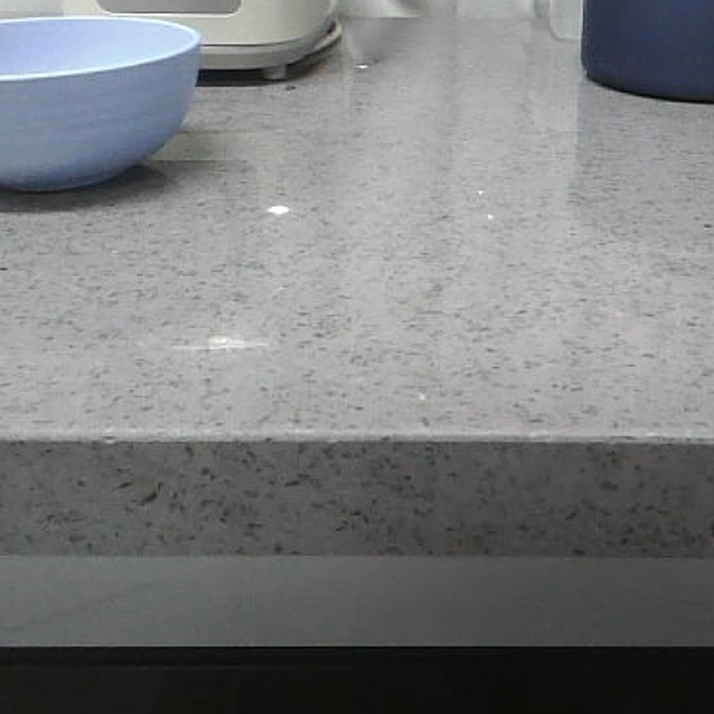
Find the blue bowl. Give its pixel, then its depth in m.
(6, 103), 0.356 m
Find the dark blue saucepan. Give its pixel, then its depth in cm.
(691, 2), 52.5 cm
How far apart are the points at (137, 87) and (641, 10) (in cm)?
29.2
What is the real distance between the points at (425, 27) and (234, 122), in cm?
33.9
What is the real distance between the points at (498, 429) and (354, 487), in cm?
4.1
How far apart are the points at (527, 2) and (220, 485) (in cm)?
66.7
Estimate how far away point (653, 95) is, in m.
0.55
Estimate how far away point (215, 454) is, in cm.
24.5
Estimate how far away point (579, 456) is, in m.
0.24
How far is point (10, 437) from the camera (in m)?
0.24
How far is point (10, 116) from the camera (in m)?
0.36
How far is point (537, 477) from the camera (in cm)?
24.8
